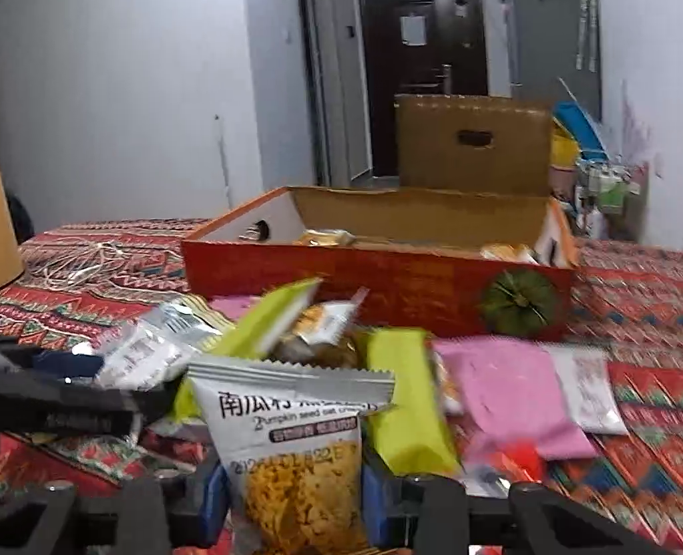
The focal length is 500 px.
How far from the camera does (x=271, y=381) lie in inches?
4.81

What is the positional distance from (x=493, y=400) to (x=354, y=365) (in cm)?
9.6

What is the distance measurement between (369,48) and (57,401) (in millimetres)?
4874

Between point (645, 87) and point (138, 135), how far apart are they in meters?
2.924

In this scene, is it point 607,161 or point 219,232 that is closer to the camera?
point 219,232

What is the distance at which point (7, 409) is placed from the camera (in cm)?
17.7

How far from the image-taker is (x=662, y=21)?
131.8 centimetres

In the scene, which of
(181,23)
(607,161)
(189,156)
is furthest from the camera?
(189,156)

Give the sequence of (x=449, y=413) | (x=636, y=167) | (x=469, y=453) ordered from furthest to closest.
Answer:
(x=636, y=167), (x=449, y=413), (x=469, y=453)

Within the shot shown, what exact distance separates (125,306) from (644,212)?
193.7cm

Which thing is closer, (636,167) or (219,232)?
(219,232)

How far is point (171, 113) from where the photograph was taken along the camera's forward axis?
2.907m

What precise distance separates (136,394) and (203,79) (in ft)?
9.523

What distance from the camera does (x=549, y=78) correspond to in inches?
102.51

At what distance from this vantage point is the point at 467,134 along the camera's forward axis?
3.873 feet

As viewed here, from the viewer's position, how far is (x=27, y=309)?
48.4 centimetres

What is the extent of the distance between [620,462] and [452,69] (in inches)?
184.50

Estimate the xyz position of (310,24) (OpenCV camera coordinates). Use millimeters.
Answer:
(-205, -2020, 3583)

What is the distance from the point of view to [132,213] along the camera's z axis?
328.4 centimetres

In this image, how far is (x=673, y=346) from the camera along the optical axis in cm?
34.4

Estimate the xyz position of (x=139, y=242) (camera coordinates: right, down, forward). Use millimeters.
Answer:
(-292, -56, 684)

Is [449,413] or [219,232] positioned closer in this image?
[449,413]

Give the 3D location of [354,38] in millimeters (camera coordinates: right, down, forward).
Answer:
(168, -2291, 4366)
